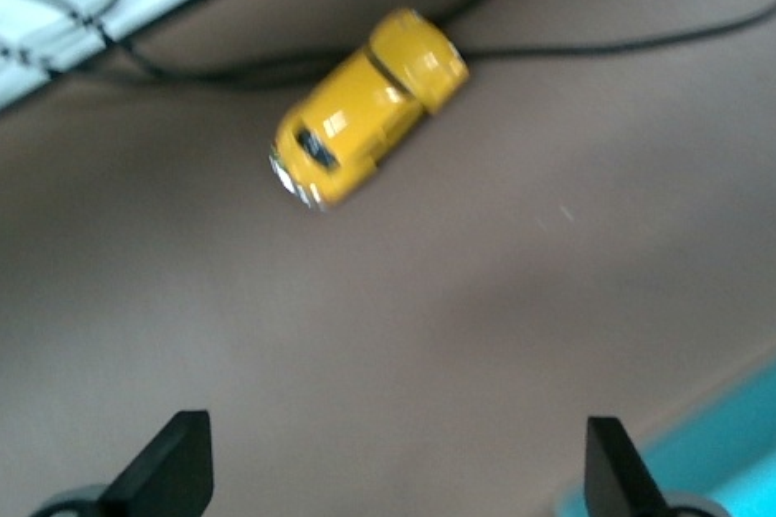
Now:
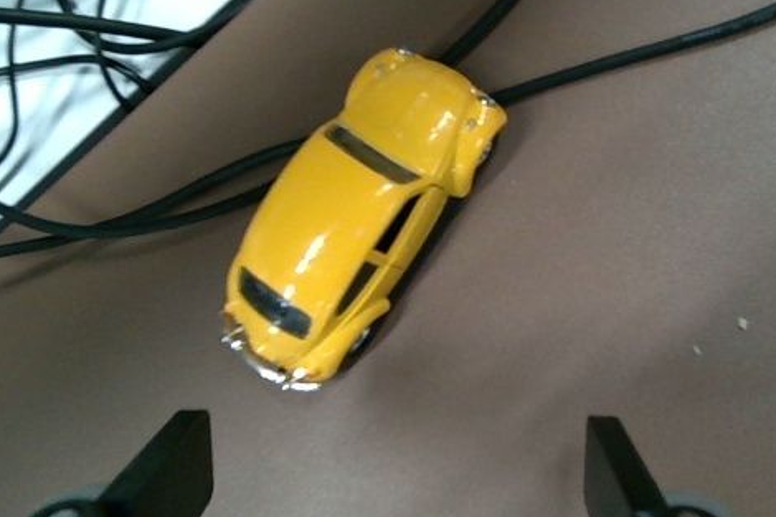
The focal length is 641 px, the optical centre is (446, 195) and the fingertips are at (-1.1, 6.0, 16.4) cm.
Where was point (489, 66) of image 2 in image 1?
[461, 33]
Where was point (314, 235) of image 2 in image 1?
[350, 114]
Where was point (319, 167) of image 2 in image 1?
[360, 75]
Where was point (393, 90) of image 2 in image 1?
[406, 37]
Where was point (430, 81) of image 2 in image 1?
[427, 36]
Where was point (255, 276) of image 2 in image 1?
[309, 131]
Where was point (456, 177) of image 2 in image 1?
[433, 101]
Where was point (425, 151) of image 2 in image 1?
[418, 81]
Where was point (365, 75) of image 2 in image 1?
[388, 21]
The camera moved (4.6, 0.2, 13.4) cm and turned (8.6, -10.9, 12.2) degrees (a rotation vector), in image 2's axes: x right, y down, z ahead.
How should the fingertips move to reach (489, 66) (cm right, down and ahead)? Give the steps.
Same point in image 1: (461, 33)
Lens distortion: small
Corrected for the turn = (461, 33) rotated by (-8.6, 10.9, -12.2) degrees = (558, 117)
Parallax in x = 558 - 489 = 69 px
Pixels from centre = 558 - 446 = 112 px
Depth = (focal length · move right - pixels from centre · move ahead) / parallax = (641 · 4.6 - 112 · 13.4) / 69 = (2948.6 - 1500.8) / 69 = 1447.8 / 69 = 21.0 cm
Right of the camera = (x - centre x) · depth / focal length = (489 - 446) · 21.0 / 641 = 1.4 cm
Down from the camera = (y - centre y) · depth / focal length = (66 - 195) · 21.0 / 641 = -4.2 cm
From the fingertips = (right, down, depth) - fingertips = (1.4, -4.2, 21.0) - (-1.1, 6.0, 16.4) = (2.5, -10.2, 4.6) cm
Between the fingers? no
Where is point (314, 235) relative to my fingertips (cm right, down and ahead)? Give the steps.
Same point in image 1: (350, 114)
Lens distortion: small
Corrected for the turn = (350, 114) rotated by (-8.6, 10.9, -12.2) degrees = (468, 219)
Parallax in x = 468 - 314 = 154 px
Pixels from centre = 468 - 446 = 22 px
Depth = (focal length · move right - pixels from centre · move ahead) / parallax = (641 · 4.6 - 22 · 13.4) / 154 = (2948.6 - 294.8) / 154 = 2653.8 / 154 = 17.2 cm
Right of the camera = (x - centre x) · depth / focal length = (314 - 446) · 17.2 / 641 = -3.5 cm
Down from the camera = (y - centre y) · depth / focal length = (235 - 195) · 17.2 / 641 = 1.1 cm
From the fingertips = (right, down, depth) - fingertips = (-3.5, 1.1, 17.2) - (-1.1, 6.0, 16.4) = (-2.4, -4.9, 0.8) cm
Between the fingers? no
